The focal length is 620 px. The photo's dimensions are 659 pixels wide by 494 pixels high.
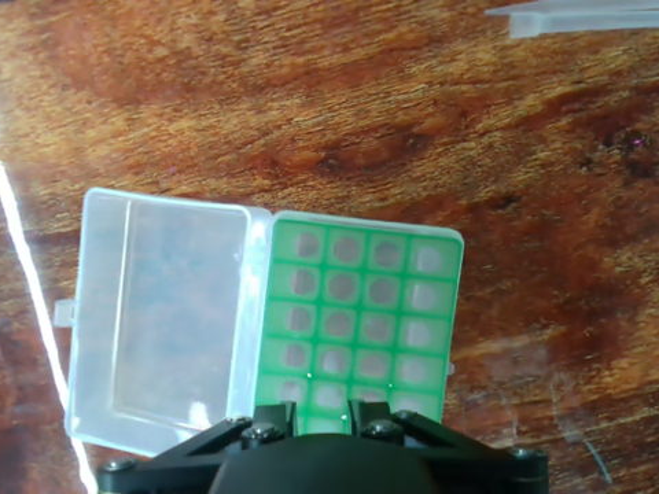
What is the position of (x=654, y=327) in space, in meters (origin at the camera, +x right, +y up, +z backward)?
(0.211, -0.052, -0.404)

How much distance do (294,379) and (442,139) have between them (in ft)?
0.65

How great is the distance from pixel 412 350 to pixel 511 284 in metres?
0.16

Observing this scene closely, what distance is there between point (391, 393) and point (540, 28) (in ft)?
0.84

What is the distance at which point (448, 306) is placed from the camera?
0.884 feet

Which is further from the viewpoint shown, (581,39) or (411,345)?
(581,39)

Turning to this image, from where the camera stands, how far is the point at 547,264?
15.84 inches

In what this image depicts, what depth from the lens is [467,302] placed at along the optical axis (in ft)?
1.33

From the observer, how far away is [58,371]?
417 mm

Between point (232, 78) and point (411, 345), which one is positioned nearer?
point (411, 345)

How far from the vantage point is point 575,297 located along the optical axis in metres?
0.40

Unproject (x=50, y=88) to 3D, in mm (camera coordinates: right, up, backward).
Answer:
(-180, 102, -401)

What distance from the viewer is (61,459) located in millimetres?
422

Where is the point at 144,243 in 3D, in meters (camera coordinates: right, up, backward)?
(-0.121, 0.002, -0.407)

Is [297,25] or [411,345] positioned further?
[297,25]

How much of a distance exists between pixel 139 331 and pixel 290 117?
0.565 ft

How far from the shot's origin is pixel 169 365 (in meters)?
0.41

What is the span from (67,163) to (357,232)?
0.761 ft

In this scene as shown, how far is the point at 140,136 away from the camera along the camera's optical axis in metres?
0.40

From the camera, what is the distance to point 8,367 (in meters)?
0.42

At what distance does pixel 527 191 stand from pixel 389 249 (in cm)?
16.9
